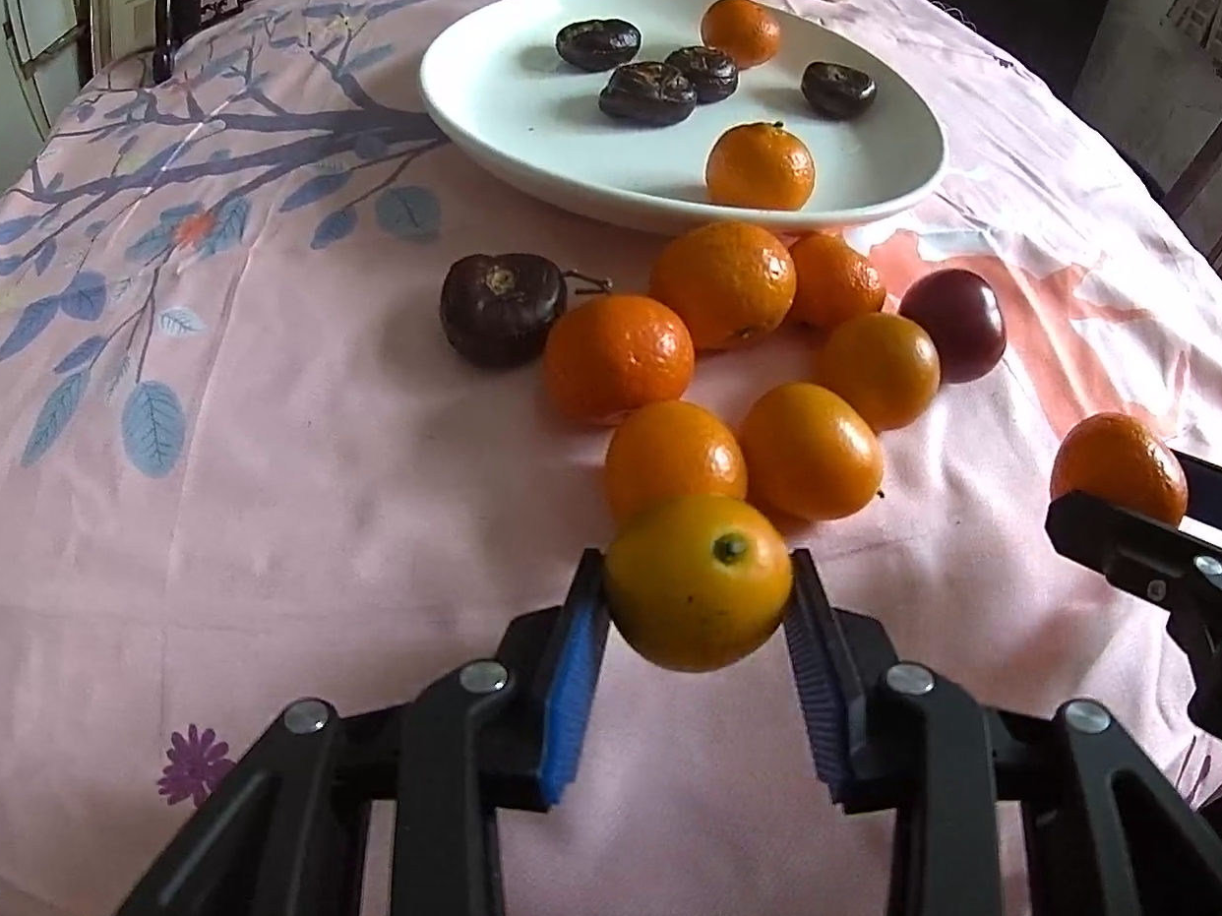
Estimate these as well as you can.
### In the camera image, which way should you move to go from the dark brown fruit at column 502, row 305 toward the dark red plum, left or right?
Right

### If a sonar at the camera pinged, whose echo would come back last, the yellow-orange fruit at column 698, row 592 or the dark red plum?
The dark red plum

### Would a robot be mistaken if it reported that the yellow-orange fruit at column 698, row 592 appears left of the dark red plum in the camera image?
No

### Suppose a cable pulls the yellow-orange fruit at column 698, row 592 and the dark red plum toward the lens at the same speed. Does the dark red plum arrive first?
No

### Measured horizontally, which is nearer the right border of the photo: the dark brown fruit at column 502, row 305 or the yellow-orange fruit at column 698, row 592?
The yellow-orange fruit

